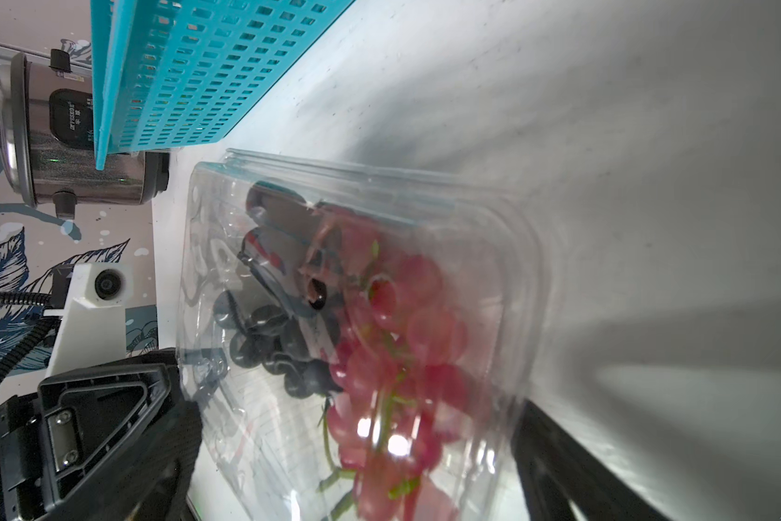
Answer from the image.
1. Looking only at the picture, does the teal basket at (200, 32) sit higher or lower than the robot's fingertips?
The teal basket at (200, 32) is higher in the picture.
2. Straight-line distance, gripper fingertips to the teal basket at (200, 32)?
Measured from the fingertips, the teal basket at (200, 32) is 18 cm away.
